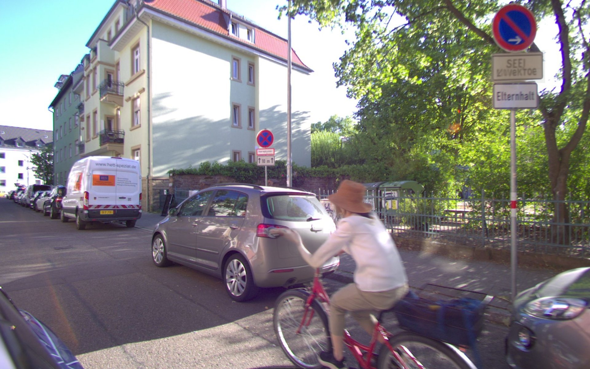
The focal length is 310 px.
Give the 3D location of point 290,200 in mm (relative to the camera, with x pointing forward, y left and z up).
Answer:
(4249, -4, -230)

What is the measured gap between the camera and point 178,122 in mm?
19105

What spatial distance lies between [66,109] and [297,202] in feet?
144

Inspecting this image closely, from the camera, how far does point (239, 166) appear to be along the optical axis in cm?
1825

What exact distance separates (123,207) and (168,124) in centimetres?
832

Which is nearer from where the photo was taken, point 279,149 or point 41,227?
point 41,227

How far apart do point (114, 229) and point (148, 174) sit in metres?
7.08

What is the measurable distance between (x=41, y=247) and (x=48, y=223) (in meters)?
7.74

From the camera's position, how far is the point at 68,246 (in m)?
7.89

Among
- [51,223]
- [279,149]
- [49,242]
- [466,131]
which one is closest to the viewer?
[49,242]

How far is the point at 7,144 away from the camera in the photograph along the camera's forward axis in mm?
71946

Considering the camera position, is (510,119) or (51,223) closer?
(51,223)

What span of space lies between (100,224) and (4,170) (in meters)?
82.0

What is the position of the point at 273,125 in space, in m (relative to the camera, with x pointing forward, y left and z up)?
(24.03, 1.36, 4.38)

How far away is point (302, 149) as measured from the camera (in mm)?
26381

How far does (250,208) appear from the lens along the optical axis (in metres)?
4.14

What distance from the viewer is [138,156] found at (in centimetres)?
2018

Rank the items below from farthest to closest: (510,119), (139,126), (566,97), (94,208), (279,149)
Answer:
(566,97) → (279,149) → (139,126) → (510,119) → (94,208)

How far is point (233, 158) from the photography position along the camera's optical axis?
2192 cm

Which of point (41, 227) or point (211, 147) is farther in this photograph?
point (211, 147)

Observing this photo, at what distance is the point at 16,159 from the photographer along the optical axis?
238 feet

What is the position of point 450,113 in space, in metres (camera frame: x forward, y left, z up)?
(15.32, -8.02, 3.42)

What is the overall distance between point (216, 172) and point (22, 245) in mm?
9886
